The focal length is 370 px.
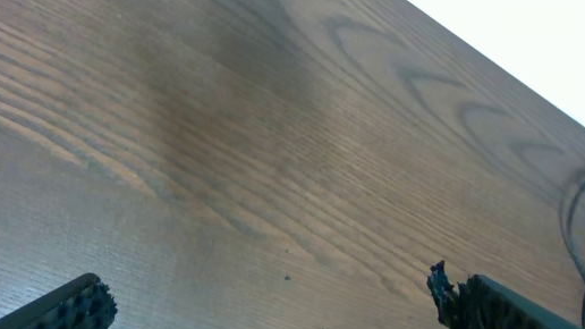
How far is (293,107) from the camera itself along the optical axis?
37.9 cm

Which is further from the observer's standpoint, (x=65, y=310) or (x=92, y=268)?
(x=92, y=268)

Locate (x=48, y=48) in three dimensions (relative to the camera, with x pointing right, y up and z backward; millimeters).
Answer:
(-201, 96, -298)

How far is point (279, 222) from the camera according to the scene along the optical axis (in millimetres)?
350

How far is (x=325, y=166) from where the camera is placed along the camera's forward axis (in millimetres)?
382

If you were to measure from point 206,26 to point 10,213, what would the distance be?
0.756 feet

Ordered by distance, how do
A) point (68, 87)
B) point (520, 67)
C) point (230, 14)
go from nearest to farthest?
point (68, 87) → point (230, 14) → point (520, 67)

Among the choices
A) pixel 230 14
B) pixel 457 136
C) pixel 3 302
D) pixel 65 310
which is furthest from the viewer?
pixel 457 136

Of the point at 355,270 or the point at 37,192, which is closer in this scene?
the point at 37,192

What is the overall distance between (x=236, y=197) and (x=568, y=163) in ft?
1.663

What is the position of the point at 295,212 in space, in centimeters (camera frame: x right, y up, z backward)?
(0.2, -4.7, -35.8)

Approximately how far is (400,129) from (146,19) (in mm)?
291

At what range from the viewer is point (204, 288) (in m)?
0.312

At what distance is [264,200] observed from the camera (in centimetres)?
34.8

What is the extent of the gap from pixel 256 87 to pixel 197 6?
0.097 metres

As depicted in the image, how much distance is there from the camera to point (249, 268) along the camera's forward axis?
33.1cm

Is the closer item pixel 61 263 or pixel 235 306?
pixel 61 263

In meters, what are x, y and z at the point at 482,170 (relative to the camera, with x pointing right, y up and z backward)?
(0.242, -0.008, -0.472)

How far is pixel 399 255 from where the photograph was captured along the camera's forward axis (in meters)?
0.397

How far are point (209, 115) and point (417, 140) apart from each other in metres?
0.245

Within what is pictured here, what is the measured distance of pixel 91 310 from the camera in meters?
0.089

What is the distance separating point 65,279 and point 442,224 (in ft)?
1.250

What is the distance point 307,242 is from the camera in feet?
1.173
